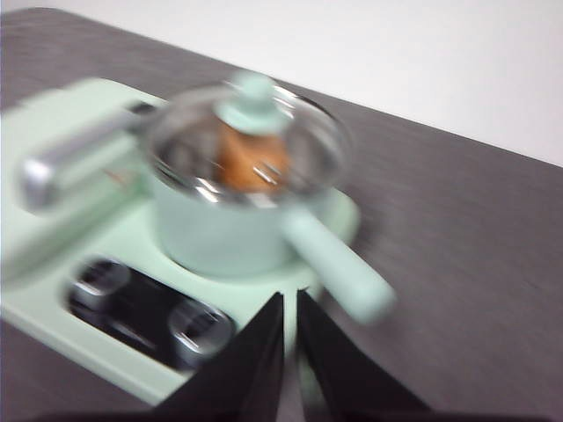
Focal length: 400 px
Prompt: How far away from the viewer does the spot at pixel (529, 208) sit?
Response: 20.4in

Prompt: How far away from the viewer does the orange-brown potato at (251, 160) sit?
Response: 11.6in

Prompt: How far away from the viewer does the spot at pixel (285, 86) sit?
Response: 27.9in

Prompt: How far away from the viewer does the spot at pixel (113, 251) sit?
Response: 12.3in

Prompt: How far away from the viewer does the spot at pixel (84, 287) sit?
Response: 10.4in

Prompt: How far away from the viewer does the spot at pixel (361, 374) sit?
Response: 3.0in

